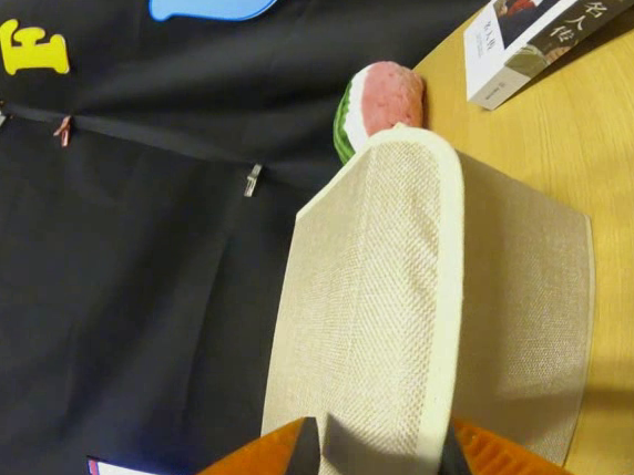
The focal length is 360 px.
Which is further into the scene, the watermelon-slice toy at column 378, row 106 or the storage box at column 532, row 315?
The watermelon-slice toy.
What distance is pixel column 574, row 316 from the camera at?
18.8 cm.
Tell me: pixel column 524, row 124 or pixel column 619, row 328, which is nearer the camera?
Pixel column 619, row 328.
Along the viewing direction, how far away is pixel column 538, row 465?
7.4 cm.
